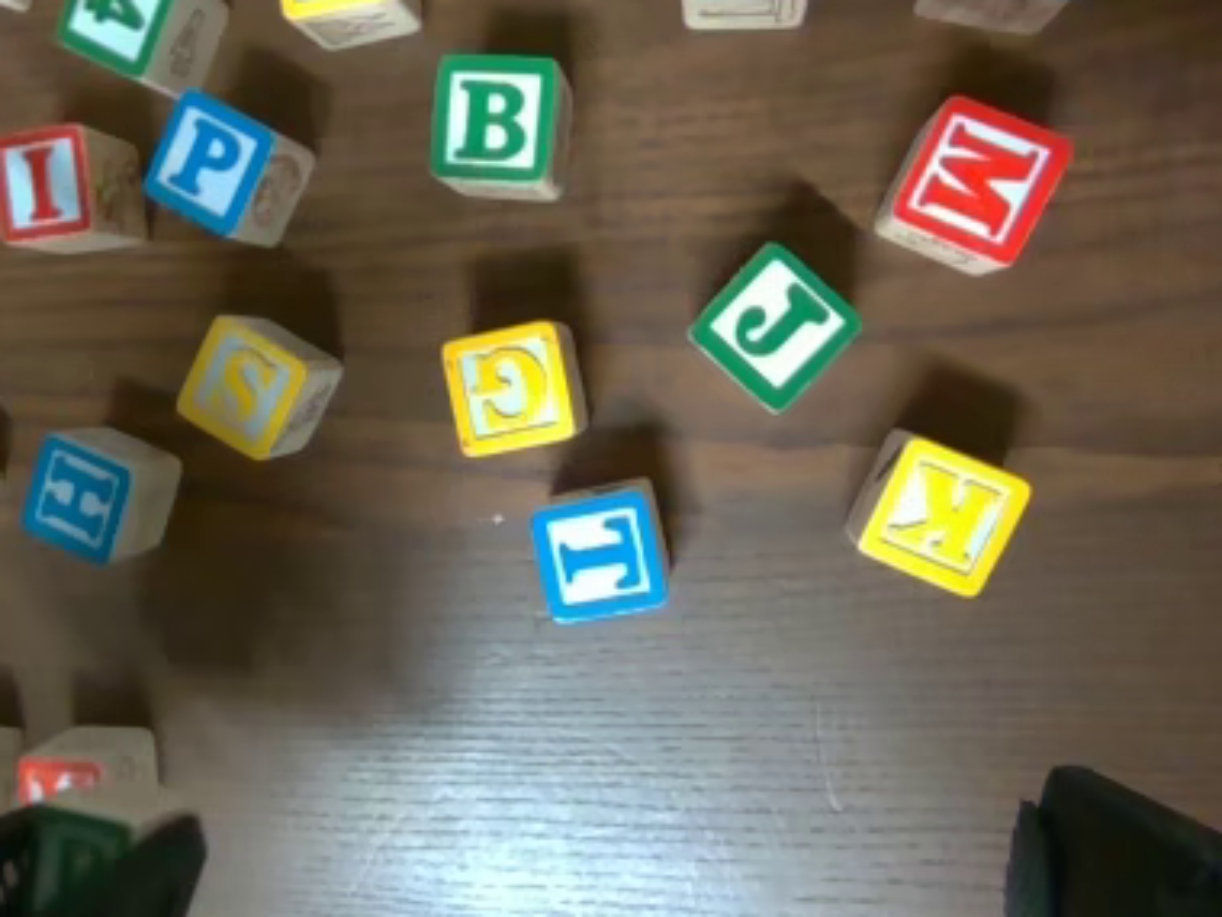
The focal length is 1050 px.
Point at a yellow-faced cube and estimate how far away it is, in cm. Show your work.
Pixel: (516, 384)
Edge pixels: (450, 401), (576, 376)
Span in pixels = sqrt((576 - 450)**2 + (401 - 376)**2) = 128 px
Actual span ~ 3.3 cm
Distance = focal length * actual span / span in pixels = 1050 * 3.3 / 128 = 27.1 cm
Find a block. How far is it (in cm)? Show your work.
Pixel: (966, 204)
Edge pixels: (912, 156), (1035, 218)
Span in pixels = sqrt((1035 - 912)**2 + (218 - 156)**2) = 138 px
Actual span ~ 3.0 cm
Distance = focal length * actual span / span in pixels = 1050 * 3.0 / 138 = 22.8 cm
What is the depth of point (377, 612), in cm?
31.4
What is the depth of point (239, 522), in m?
0.32
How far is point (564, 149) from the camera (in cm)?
27.5
